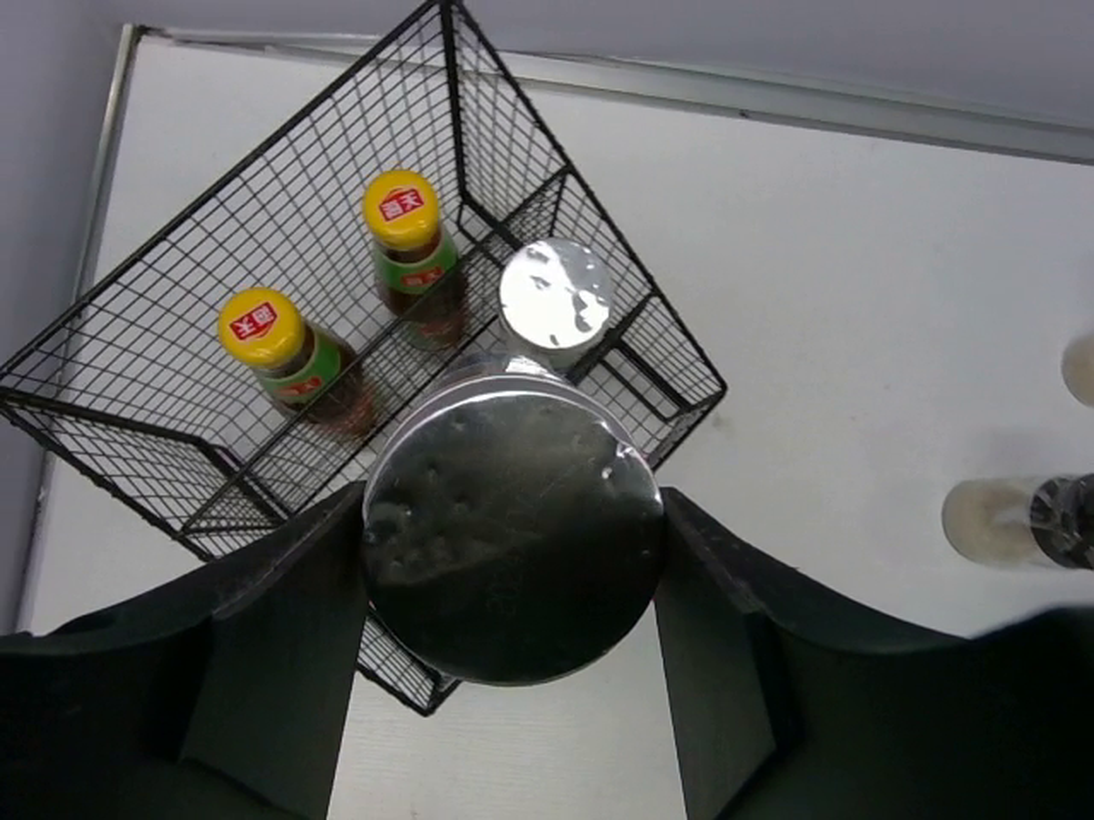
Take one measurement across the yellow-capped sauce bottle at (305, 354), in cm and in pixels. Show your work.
True size ≈ 4.1 cm
Edge pixels: (272, 398), (325, 330)
Size in pixels = √((325 - 272)² + (398 - 330)²) = 86 px
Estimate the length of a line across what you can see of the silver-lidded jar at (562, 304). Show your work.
True size ≈ 5.6 cm
Edge pixels: (503, 277), (607, 325)
Size in pixels = √((607 - 503)² + (325 - 277)²) = 115 px
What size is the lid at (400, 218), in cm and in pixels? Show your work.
True size ≈ 3.3 cm
Edge pixels: (400, 169), (400, 248)
Size in pixels = 248 - 169 = 79 px
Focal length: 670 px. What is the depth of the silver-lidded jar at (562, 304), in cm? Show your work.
Depth = focal length · true size / size in pixels = 670 · 5.6 / 115 = 32.6 cm
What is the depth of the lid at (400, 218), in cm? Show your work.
Depth = focal length · true size / size in pixels = 670 · 3.3 / 79 = 28.0 cm
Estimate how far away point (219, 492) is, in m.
0.298
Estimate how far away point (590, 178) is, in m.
0.539
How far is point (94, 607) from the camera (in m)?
0.463
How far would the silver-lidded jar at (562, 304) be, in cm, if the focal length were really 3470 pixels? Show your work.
Depth = focal length · true size / size in pixels = 3470 · 5.6 / 115 = 169.0 cm
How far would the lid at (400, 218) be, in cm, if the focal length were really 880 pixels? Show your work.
Depth = focal length · true size / size in pixels = 880 · 3.3 / 79 = 36.8 cm
